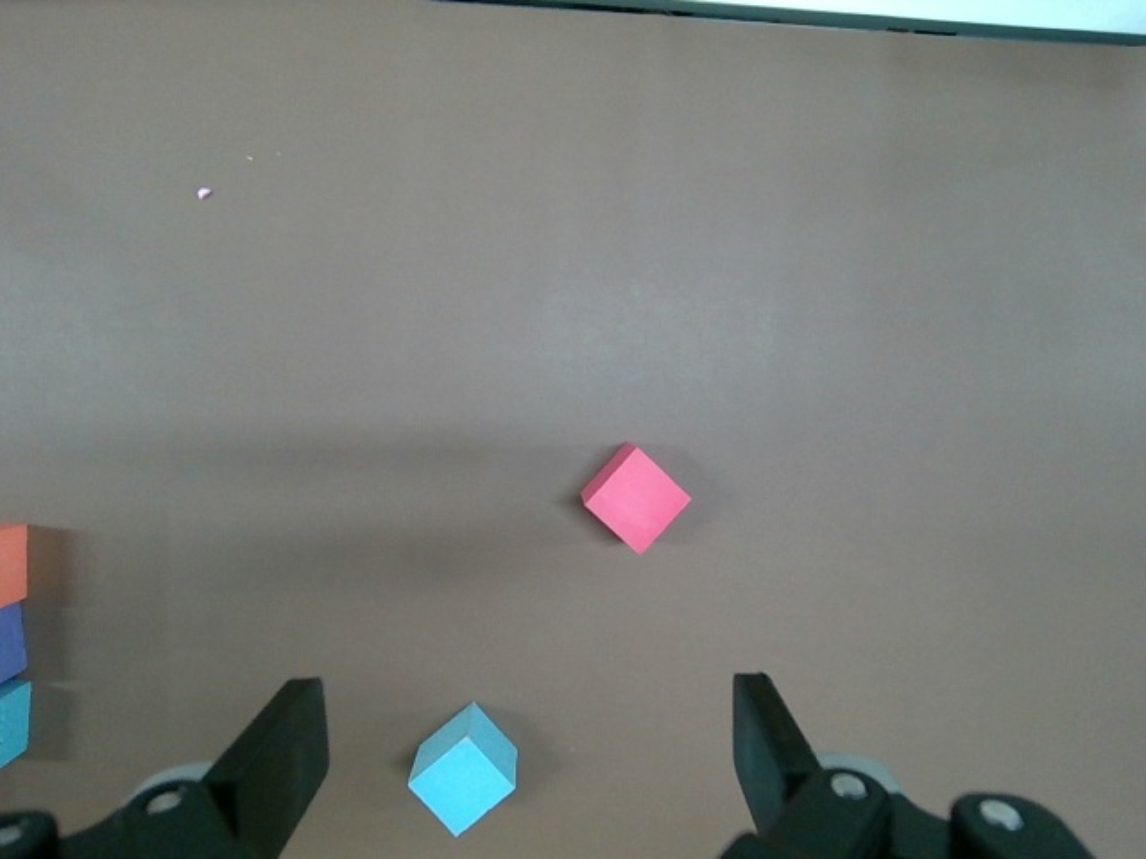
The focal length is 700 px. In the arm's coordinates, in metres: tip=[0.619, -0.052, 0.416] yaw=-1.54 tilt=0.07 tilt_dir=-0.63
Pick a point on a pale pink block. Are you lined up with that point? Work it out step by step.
Pale pink block: at (631, 493)
Going straight down, the gripper lands at: (538, 474)
Gap right in the picture ≈ 0.071 m
Gap up in the picture ≈ -0.009 m
Picture right, in the arm's axes = (cos(yaw), sin(yaw)) = (cos(-1.54), sin(-1.54)) = (0.031, -1.000)
Picture up, in the arm's axes = (-sin(yaw), cos(yaw)) = (1.000, 0.031)
Move = gap right × picture right + gap up × picture up = 0.071 × (0.031, -1.000) + (-0.009) × (1.000, 0.031) = (-0.007, -0.071) m
New position = tip + move = (0.619, -0.052) + (-0.007, -0.071) = (0.612, -0.123) m
Distance to move = √((-0.007)² + (-0.071)²) = 0.071 m
Lined up (within 0.02 m)? 0.071 ≥ 0.02, so no
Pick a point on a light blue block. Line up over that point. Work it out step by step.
Light blue block: at (462, 773)
Going straight down, the gripper lands at: (538, 474)
Gap right in the picture ≈ -0.062 m
Gap up in the picture ≈ -0.228 m
Picture right, in the arm's axes = (cos(yaw), sin(yaw)) = (cos(-1.54), sin(-1.54)) = (0.031, -1.000)
Picture up, in the arm's axes = (-sin(yaw), cos(yaw)) = (1.000, 0.031)
Move = gap right × picture right + gap up × picture up = -0.062 × (0.031, -1.000) + (-0.228) × (1.000, 0.031) = (-0.230, 0.055) m
New position = tip + move = (0.619, -0.052) + (-0.230, 0.055) = (0.389, 0.003) m
Distance to move = √((-0.230)² + 0.055²) = 0.236 m
Lined up before moving (within 0.02 m)? 0.236 ≥ 0.02, so no
